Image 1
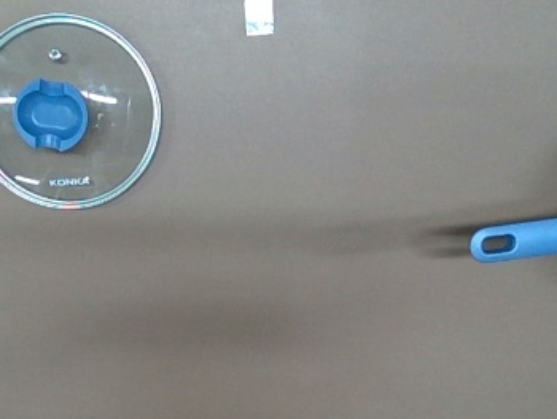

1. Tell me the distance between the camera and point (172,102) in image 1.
~559 mm
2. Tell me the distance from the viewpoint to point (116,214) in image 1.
~572 mm
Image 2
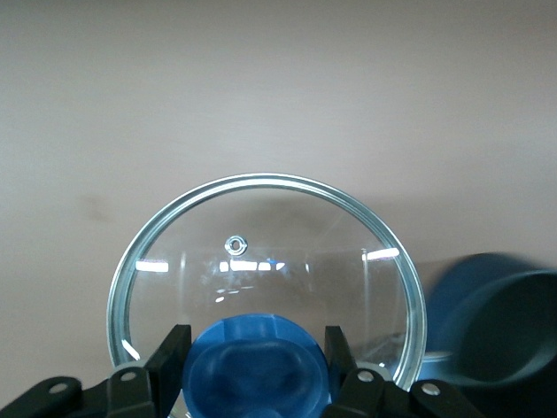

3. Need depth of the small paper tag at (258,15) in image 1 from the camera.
~553 mm
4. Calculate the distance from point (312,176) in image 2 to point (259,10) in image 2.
~180 mm
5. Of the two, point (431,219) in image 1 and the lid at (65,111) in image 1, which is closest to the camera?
the lid at (65,111) in image 1
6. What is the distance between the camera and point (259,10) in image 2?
~353 mm
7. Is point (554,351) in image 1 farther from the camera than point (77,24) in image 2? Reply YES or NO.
YES
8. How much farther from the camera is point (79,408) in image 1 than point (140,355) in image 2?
401 mm
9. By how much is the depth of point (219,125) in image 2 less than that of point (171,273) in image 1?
221 mm
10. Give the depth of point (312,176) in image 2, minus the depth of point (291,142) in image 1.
-207 mm
